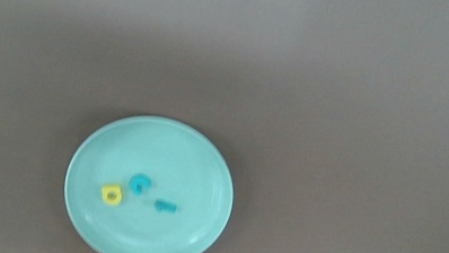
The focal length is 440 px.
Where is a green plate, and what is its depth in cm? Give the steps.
Pixel: (173, 210)
Endpoints: (64, 192), (232, 192)
Size in pixels = 232 - 64 = 168 px
Physical size ≈ 19.9 cm
Depth = focal length · physical size / size in pixels = 440 · 19.9 / 168 = 52.1 cm
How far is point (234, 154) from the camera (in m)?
0.522
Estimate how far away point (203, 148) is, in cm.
51.0
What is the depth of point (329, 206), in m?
0.547
